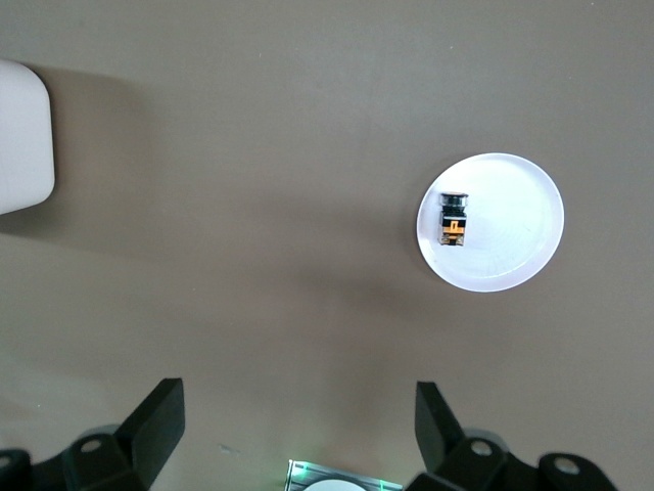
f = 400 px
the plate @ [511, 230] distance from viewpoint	0.527 meters
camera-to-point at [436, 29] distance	0.479 meters
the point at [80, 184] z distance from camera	0.591 meters
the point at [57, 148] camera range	0.580 meters
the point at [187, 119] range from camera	0.546 meters
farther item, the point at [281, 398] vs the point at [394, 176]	the point at [281, 398]
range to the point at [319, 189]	0.550 meters
